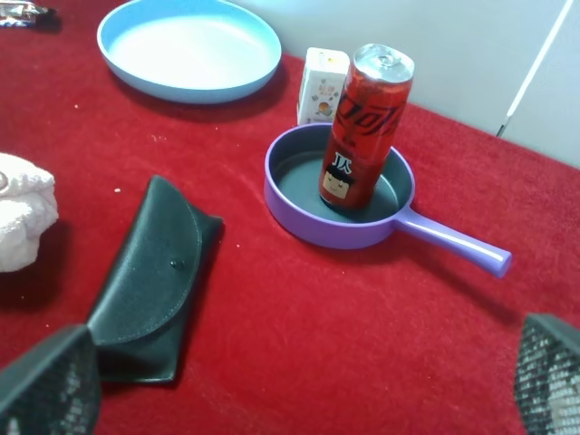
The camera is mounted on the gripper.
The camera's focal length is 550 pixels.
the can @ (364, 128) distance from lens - 45 cm
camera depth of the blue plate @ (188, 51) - 68 cm
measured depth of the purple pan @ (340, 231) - 48 cm
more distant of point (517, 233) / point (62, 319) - point (517, 233)
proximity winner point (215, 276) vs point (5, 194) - point (5, 194)
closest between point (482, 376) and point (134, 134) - point (482, 376)
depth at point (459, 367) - 44 cm
